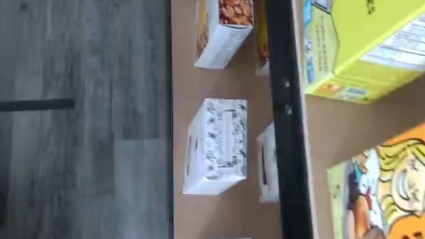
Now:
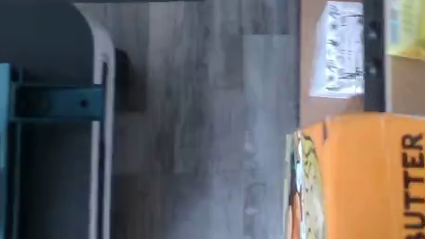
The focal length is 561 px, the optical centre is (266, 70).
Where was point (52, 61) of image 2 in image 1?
out of view
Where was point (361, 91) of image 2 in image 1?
[238, 179]
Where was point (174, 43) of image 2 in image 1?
[39, 151]
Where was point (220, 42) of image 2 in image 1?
[90, 148]
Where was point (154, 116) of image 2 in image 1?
[15, 229]
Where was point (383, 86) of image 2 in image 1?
[301, 120]
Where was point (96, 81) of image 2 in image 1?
out of view
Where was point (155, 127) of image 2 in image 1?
out of view
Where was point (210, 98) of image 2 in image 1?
[78, 206]
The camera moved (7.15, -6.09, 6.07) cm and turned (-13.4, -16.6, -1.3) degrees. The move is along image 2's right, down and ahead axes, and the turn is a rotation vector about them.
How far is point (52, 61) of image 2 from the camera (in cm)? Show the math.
In image 1: out of view, so can't triangulate
Estimated depth ≈ 68.3 cm
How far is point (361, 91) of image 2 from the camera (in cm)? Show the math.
In image 1: (238, 179)
Lens distortion: small
Without the rotation = (238, 179) rotated by (13.4, 16.6, 1.3) degrees = (402, 48)
Disparity in y = 48 − 91 = -43 px
Pixels from centre = 48 − 70 = -22 px
Depth = (focal length × move down − pixels from centre × move ahead) ÷ disparity = (561 × (-6.09) − (-22) × 6.07) ÷ (-43) = (-3416.49 − (-133.54)) ÷ (-43) = -3282.95 ÷ (-43) = 76.3 cm
